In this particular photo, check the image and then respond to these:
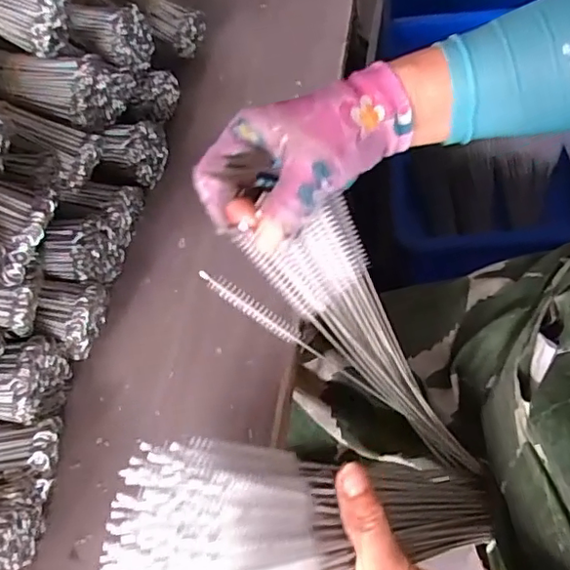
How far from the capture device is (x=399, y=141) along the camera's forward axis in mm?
353

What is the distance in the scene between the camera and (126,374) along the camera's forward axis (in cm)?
41.0

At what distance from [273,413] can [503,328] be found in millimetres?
185

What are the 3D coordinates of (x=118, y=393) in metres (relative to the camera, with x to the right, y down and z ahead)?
(-0.106, 0.072, 0.403)

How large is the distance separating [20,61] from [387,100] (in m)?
0.27

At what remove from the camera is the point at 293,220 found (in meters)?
0.32

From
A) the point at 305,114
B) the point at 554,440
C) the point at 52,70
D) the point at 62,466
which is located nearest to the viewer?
the point at 554,440

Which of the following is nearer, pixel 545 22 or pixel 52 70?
pixel 545 22

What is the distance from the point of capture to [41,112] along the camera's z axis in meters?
0.44

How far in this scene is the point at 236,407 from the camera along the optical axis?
382 millimetres

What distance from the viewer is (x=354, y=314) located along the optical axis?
14.13 inches

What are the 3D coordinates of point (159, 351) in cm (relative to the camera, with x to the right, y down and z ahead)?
(-8.2, 4.6, 41.5)

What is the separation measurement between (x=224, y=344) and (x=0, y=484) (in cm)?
15.0

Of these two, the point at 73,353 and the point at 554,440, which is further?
the point at 73,353

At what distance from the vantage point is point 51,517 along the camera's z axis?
14.51 inches

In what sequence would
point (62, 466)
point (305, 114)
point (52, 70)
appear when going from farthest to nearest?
point (52, 70) → point (62, 466) → point (305, 114)

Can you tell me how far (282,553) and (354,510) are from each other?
2.09 inches

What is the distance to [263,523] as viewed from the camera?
25.5 cm

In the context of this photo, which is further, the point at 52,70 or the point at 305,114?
the point at 52,70

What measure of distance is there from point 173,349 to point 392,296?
20.1 centimetres

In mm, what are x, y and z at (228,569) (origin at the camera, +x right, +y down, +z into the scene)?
(-20, 112, 236)

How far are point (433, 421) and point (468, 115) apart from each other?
0.639 feet

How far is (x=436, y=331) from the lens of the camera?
45.2cm
